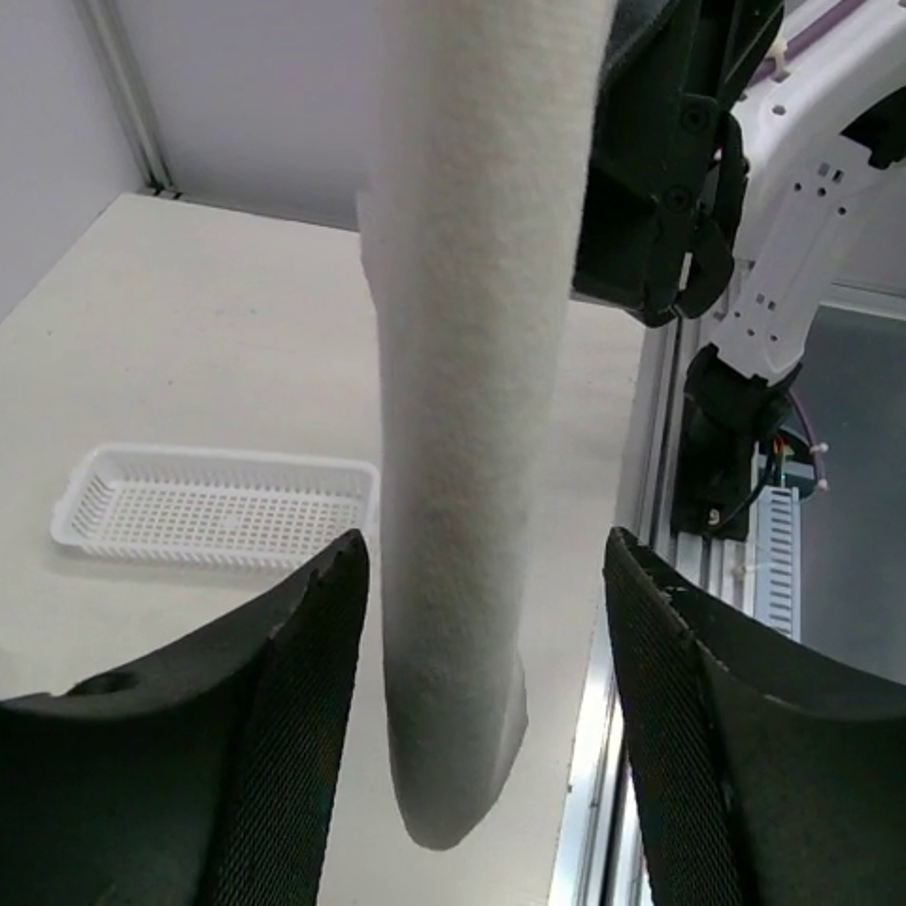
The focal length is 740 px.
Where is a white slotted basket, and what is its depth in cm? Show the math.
Location: (210, 506)
Edge pixels: (210, 567), (219, 450)
Size in pixels = sqrt((219 - 210)^2 + (567 - 450)^2) = 117 px
Actual size: about 11.1 cm
Depth = focal length * actual size / size in pixels = 740 * 11.1 / 117 = 70.2 cm
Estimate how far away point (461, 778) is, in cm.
10.2
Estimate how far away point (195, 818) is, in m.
0.066
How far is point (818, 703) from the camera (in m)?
0.066
